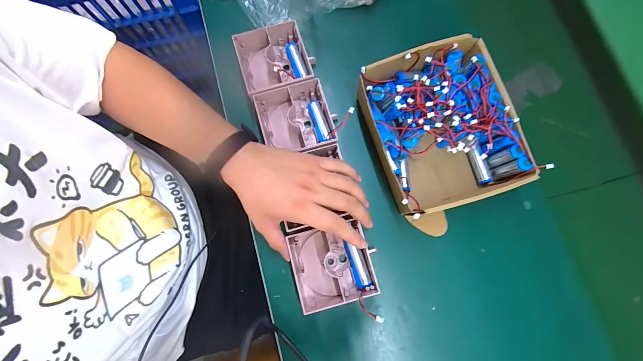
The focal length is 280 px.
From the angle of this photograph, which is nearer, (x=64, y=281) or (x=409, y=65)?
(x=64, y=281)

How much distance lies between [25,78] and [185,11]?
0.334 meters

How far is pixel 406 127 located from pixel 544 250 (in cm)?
27.1

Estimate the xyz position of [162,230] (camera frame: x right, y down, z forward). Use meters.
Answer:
(-0.222, 0.070, 0.394)

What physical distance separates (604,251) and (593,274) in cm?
5.6

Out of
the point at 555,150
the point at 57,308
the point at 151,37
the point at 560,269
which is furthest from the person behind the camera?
the point at 151,37

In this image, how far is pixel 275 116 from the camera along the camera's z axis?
453 mm

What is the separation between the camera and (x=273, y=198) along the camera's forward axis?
13.00 inches

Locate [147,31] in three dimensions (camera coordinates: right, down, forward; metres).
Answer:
(-0.334, -0.287, 0.541)

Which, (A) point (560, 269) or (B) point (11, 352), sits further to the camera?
(A) point (560, 269)

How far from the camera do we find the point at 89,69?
1.058ft

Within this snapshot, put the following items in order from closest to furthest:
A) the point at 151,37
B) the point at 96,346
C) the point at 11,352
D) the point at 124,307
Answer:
the point at 11,352 < the point at 96,346 < the point at 124,307 < the point at 151,37

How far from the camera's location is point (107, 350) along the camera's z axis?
31.4 centimetres

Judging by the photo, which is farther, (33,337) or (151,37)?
(151,37)

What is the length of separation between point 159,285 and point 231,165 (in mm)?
199

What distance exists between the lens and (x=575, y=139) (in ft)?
1.503

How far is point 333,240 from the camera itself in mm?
398

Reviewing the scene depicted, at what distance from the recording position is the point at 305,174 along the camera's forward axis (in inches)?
13.59

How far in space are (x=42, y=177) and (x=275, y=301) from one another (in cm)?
29.6

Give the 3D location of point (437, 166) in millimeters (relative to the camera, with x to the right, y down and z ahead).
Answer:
(178, -21, 432)

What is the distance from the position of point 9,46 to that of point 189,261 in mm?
306

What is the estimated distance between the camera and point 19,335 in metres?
0.230

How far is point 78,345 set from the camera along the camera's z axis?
10.99 inches
